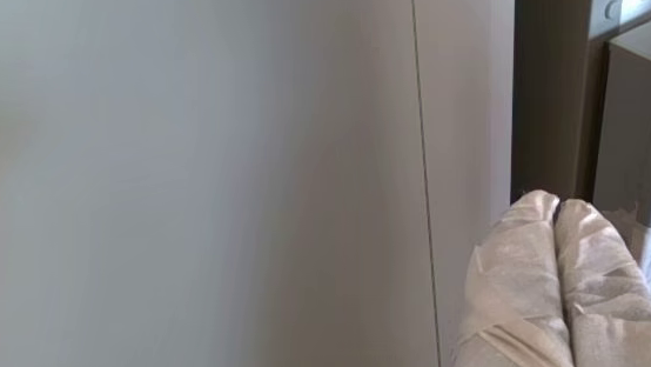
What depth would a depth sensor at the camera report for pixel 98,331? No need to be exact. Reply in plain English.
13 inches or so.
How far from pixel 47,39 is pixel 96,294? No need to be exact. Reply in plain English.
Estimated: 4 inches.
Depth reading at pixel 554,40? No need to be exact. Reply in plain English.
The depth is 17 inches.
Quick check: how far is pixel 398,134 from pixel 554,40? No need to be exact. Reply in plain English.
approx 4 inches
